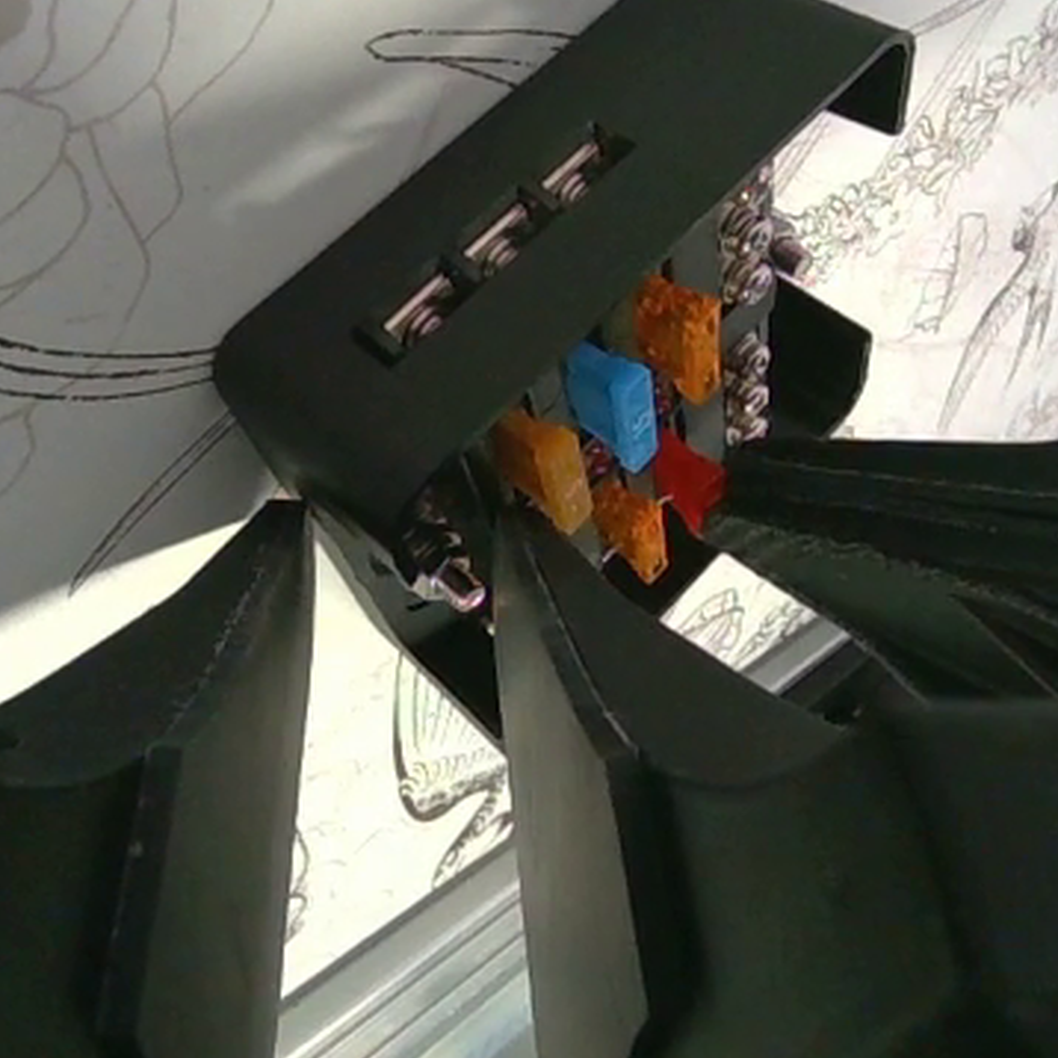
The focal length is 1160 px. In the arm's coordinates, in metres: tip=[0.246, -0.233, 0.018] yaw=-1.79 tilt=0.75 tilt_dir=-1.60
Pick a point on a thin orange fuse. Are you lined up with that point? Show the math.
Thin orange fuse: pixel (536, 453)
Where the gripper would land if lowered straight down: (366, 524)
Offset right in the picture ≈ 0.013 m
Offset up in the picture ≈ 0.016 m
Picture right, in the arm's axes = (cos(yaw), sin(yaw)) = (cos(-1.79), sin(-1.79)) = (-0.217, -0.976)
Picture up, in the arm's axes = (-sin(yaw), cos(yaw)) = (0.976, -0.217)
Move = offset right * picture right + offset up * picture up = 0.013 * (-0.217, -0.976) + 0.016 * (0.976, -0.217) = (0.013, -0.016) m
New position = tip + move = (0.246, -0.233) + (0.013, -0.016) = (0.259, -0.249) m
Distance to move = sqrt(0.013^2 + (-0.016)^2) = 0.021 m
Lined up (within 0.02 m)? 0.021 >= 0.02, so no
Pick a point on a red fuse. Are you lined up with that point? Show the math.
Red fuse: pixel (693, 483)
Where the gripper would land if lowered straight down: (366, 524)
Offset right in the picture ≈ 0.041 m
Offset up in the picture ≈ -0.004 m
Picture right, in the arm's axes = (cos(yaw), sin(yaw)) = (cos(-1.79), sin(-1.79)) = (-0.217, -0.976)
Picture up, in the arm's axes = (-sin(yaw), cos(yaw)) = (0.976, -0.217)
Move = offset right * picture right + offset up * picture up = 0.041 * (-0.217, -0.976) + (-0.004) * (0.976, -0.217) = (-0.013, -0.039) m
New position = tip + move = (0.246, -0.233) + (-0.013, -0.039) = (0.233, -0.272) m
Distance to move = sqrt((-0.013)^2 + (-0.039)^2) = 0.041 m
Lined up (within 0.02 m)? 0.041 >= 0.02, so no
